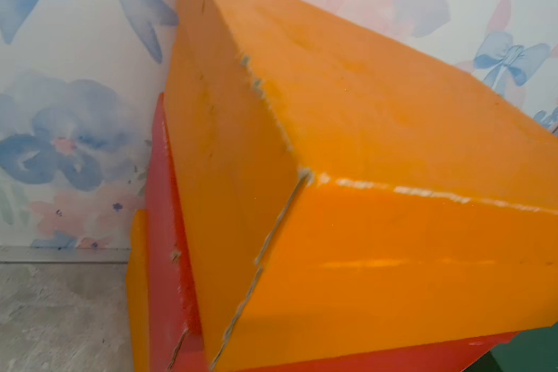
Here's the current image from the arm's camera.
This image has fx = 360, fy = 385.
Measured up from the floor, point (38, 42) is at 9.1 inches.
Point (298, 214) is 13.3 inches above the floor.
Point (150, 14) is 11.0 inches above the floor.
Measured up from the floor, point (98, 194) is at 2.7 inches.
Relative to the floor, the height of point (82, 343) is 0.0 inches.
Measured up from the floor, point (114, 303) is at 0.0 inches.
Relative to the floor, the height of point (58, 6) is 10.4 inches.
